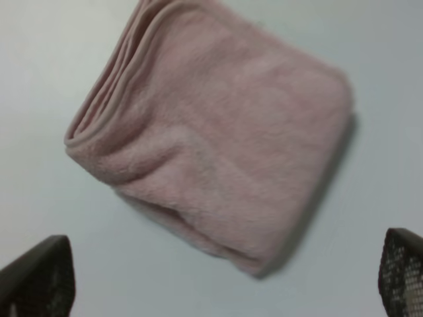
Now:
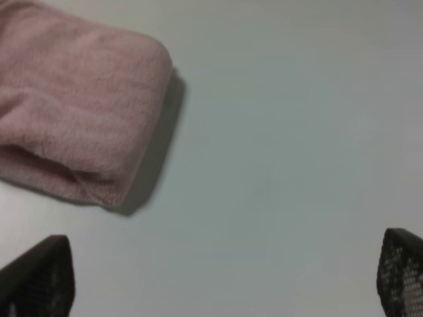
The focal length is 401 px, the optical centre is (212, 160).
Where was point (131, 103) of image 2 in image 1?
[295, 170]
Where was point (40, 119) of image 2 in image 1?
[194, 182]
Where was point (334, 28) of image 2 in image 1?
out of view
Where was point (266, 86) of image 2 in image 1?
out of view
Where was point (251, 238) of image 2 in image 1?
out of view
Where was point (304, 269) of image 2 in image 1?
out of view
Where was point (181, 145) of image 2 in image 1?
[335, 209]
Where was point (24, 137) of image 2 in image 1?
[175, 206]
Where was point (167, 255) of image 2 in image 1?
out of view
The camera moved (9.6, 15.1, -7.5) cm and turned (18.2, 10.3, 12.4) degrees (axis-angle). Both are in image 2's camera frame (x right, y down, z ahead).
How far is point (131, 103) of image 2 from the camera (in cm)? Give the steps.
In image 1: (295, 170)
Lens distortion: small
With the camera's turn undone = (295, 170) rotated by (-18.2, -10.3, -12.4) degrees = (239, 289)
Parallax in y = 289 - 103 = 186 px
Pixels from centre = 289 - 160 = 129 px
Depth = (focal length × move down - pixels from centre × move ahead) / parallax = (401 × 15.1 - 129 × (-7.5)) / 186 = (6055.1 - (-967.5)) / 186 = 7022.6 / 186 = 37.8 cm
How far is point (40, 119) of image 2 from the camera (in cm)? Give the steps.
In image 1: (194, 182)
Lens distortion: small
With the camera's turn undone = (194, 182) rotated by (-18.2, -10.3, -12.4) degrees = (137, 330)
Parallax in y = 330 - 119 = 211 px
Pixels from centre = 330 - 160 = 170 px
Depth = (focal length × move down - pixels from centre × move ahead) / parallax = (401 × 15.1 - 170 × (-7.5)) / 211 = (6055.1 - (-1275)) / 211 = 7330.1 / 211 = 34.7 cm
